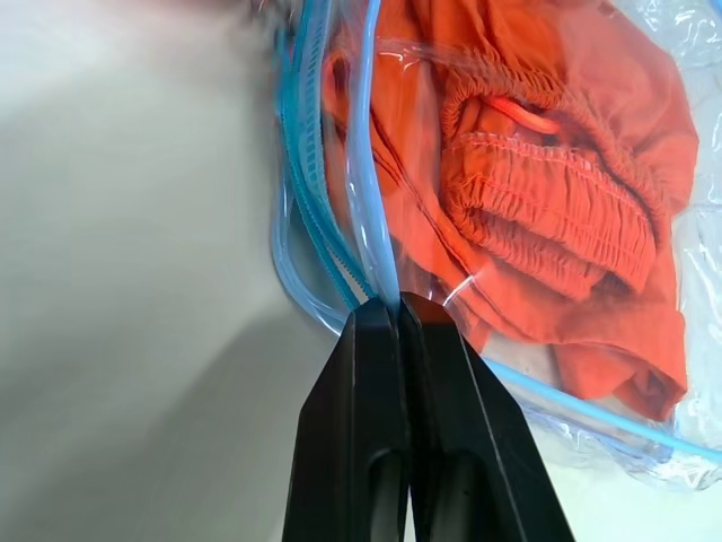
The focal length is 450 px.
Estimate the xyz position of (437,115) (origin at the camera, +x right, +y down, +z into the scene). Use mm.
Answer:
(24, -45, 130)

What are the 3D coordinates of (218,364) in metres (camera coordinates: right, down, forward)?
(-0.032, 0.022, 0.104)

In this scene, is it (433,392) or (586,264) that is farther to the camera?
(586,264)

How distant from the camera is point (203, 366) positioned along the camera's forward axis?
103 millimetres

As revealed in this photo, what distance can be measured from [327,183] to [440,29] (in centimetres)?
6.2

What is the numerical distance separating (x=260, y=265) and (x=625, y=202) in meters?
0.11

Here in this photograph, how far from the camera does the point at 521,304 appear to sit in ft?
0.46

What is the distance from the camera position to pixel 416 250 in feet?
0.40

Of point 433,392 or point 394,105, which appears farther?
point 394,105

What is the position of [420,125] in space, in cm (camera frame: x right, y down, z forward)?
(1.9, -4.1, 12.7)

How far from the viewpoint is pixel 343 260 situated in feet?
0.33

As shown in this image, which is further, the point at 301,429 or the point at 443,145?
the point at 443,145

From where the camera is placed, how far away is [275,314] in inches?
4.54

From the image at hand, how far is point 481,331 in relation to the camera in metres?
0.14

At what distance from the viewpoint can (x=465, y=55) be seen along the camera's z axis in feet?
0.42

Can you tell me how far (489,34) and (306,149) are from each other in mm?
68

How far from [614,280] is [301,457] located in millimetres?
128

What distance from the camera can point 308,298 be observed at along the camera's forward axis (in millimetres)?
115

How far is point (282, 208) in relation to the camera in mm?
123

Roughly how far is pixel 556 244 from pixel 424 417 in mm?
92

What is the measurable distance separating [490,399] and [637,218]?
4.34 inches
